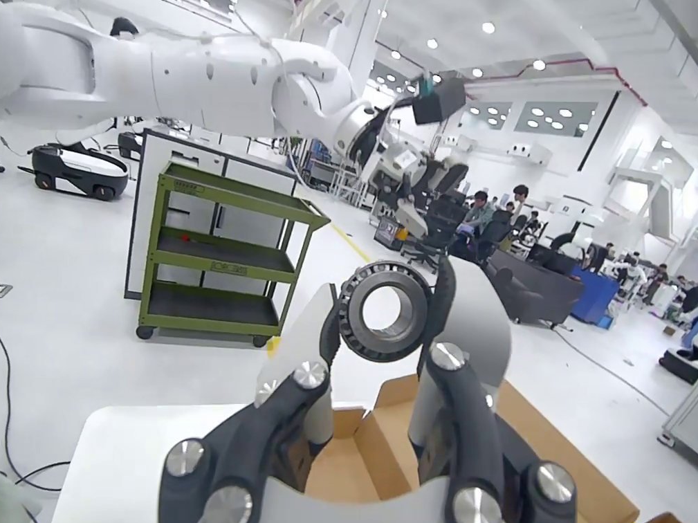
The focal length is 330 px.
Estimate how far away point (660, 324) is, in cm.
417.2
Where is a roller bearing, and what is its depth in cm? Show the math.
Pixel: (392, 345)
Edges: (372, 360), (392, 261)
Apparent size = √((392 - 372)² + (360 - 261)²) = 101 px
True size ≈ 4.0 cm
Distance from the camera = focal length · true size / apparent size = 330 · 4.0 / 101 = 13.1 cm
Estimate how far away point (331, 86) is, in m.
0.405
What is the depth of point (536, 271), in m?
2.981
